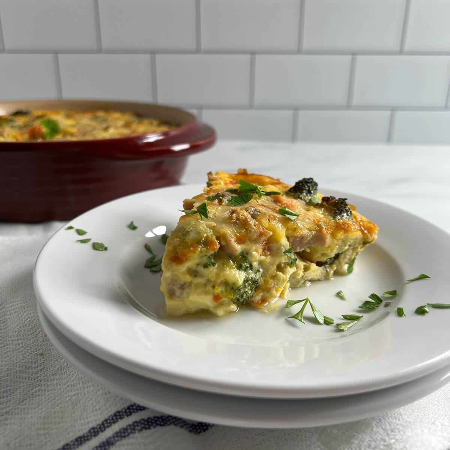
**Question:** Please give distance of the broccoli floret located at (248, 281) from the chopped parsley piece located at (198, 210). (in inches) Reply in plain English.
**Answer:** The actual distance between the broccoli floret located at (248, 281) and the chopped parsley piece located at (198, 210) is close to 1.6 in.

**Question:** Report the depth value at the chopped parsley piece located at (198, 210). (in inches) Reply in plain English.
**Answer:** The picture puts the chopped parsley piece located at (198, 210) at a depth of 14.0 in.

